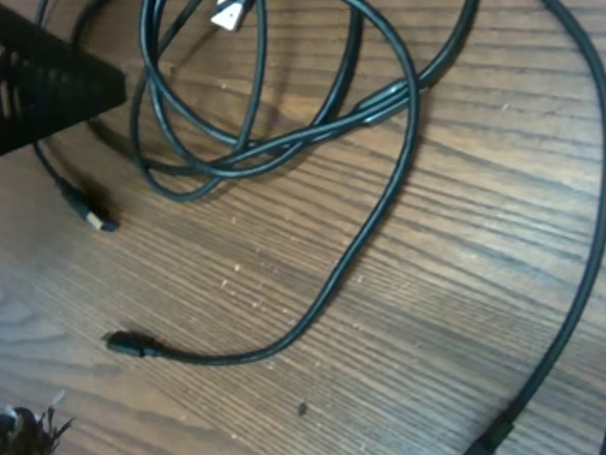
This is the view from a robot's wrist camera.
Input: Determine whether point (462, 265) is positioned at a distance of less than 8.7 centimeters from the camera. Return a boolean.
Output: false
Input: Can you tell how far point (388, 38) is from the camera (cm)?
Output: 21.8 centimeters
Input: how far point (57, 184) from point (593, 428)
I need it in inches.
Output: 11.8 inches
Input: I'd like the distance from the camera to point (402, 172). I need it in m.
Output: 0.219 meters
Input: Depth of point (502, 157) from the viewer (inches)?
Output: 8.0 inches
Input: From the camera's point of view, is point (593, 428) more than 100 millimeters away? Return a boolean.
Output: true
